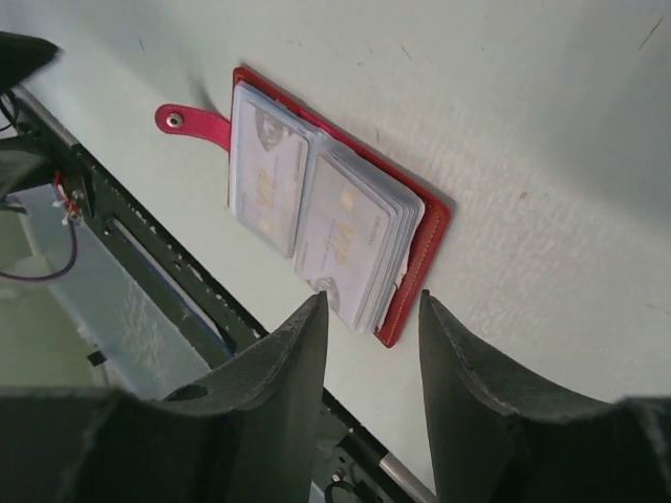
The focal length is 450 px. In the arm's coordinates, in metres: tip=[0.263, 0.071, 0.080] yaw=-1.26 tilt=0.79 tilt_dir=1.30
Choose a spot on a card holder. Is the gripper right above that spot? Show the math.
Card holder: at (179, 119)
Going straight down, the gripper lands at: (479, 231)
Error right in the picture ≈ -0.209 m
Error up in the picture ≈ 0.023 m
Picture right, in the arm's axes = (cos(yaw), sin(yaw)) = (cos(-1.26), sin(-1.26)) = (0.306, -0.952)
Picture up, in the arm's axes = (-sin(yaw), cos(yaw)) = (0.952, 0.306)
Move = error right × picture right + error up × picture up = -0.209 × (0.306, -0.952) + 0.023 × (0.952, 0.306) = (-0.042, 0.206) m
New position = tip + move = (0.263, 0.071) + (-0.042, 0.206) = (0.221, 0.277) m
Distance to move = √((-0.042)² + 0.206²) = 0.210 m
Lined up (within 0.02 m)? 0.210 ≥ 0.02, so no
